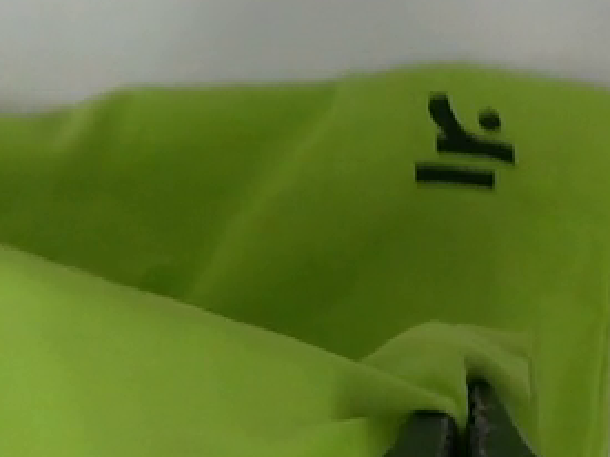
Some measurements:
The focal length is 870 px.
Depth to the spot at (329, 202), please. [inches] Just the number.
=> 11.2
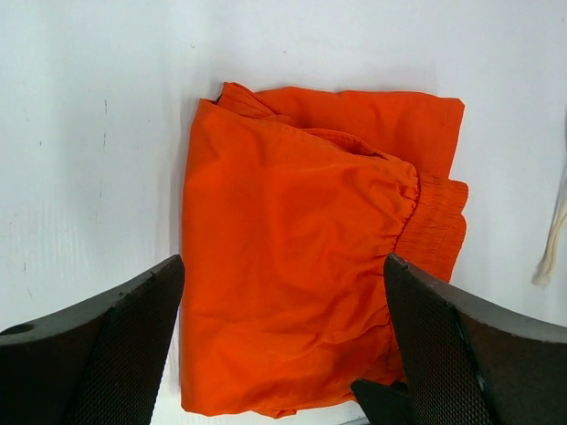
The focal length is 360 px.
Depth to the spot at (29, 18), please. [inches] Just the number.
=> 10.6
